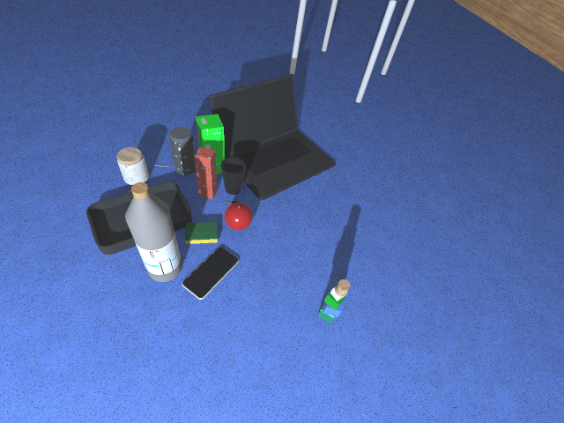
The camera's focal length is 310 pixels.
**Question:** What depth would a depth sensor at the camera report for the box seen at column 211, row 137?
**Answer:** Approx. 37.8 inches

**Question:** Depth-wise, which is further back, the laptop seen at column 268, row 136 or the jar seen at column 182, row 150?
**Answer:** The laptop

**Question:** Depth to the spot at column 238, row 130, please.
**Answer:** Approx. 44.3 inches

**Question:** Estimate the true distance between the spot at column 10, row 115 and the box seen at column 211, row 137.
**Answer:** Approx. 32.0 inches

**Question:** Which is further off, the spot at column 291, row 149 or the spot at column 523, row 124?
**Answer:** The spot at column 523, row 124

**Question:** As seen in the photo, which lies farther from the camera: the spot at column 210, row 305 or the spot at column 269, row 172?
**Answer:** The spot at column 269, row 172

